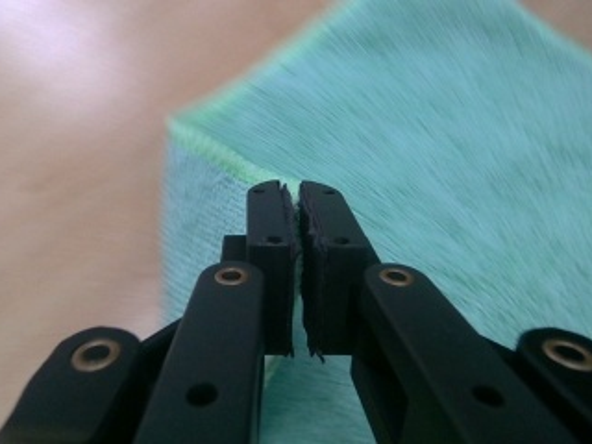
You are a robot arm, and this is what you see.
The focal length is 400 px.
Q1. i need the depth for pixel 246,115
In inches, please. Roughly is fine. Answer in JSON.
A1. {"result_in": 6}

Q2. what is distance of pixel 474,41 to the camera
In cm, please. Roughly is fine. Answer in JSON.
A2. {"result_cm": 19}

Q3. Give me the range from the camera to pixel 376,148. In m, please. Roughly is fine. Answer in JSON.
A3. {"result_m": 0.16}

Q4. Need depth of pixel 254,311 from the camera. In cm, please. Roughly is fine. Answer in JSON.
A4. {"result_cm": 7}

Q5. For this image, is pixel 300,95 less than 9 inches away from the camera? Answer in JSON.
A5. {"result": true}

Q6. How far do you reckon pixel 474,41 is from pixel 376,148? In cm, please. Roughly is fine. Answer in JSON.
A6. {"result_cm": 8}

